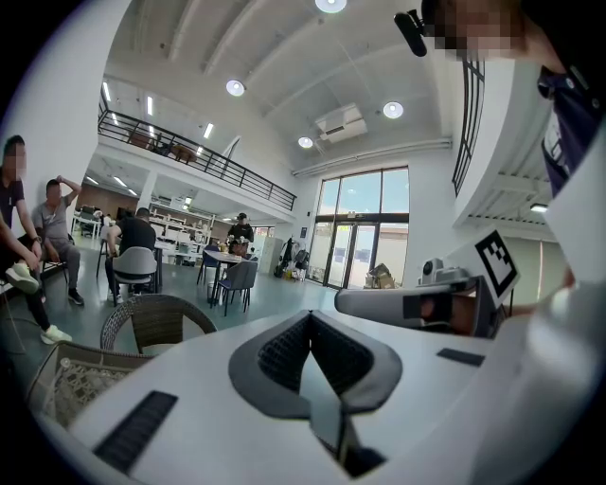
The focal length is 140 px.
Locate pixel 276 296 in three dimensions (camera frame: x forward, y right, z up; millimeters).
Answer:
(2939, -631, -1194)

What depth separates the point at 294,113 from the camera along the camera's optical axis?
13.241 ft

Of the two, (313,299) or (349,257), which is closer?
(313,299)

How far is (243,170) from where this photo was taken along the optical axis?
452.6cm

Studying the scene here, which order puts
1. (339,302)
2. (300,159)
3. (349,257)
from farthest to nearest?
(300,159) → (349,257) → (339,302)

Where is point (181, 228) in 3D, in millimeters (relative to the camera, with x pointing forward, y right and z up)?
(3598, -3833, 407)

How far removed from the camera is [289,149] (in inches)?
221.59

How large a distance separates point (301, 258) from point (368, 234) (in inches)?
96.92

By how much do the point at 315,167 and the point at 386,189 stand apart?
9.292 ft

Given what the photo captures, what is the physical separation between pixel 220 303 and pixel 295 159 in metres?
6.31

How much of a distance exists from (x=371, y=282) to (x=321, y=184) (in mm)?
4328

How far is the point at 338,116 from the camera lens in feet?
11.43

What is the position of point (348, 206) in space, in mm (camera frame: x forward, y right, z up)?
(4904, 1564, 1251)

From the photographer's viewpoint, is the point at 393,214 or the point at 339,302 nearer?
the point at 339,302

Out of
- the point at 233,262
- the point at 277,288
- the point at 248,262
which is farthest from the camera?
the point at 277,288

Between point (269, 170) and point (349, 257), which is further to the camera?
point (269, 170)

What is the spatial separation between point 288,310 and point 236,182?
4479 mm

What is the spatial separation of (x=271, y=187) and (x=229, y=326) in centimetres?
506.6

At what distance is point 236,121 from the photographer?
13.129 ft

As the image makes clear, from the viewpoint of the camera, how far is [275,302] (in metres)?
2.58

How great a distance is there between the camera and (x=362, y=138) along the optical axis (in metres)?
4.33

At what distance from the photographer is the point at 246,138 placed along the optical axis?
4501mm

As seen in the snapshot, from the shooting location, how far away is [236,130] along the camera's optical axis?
415.4cm
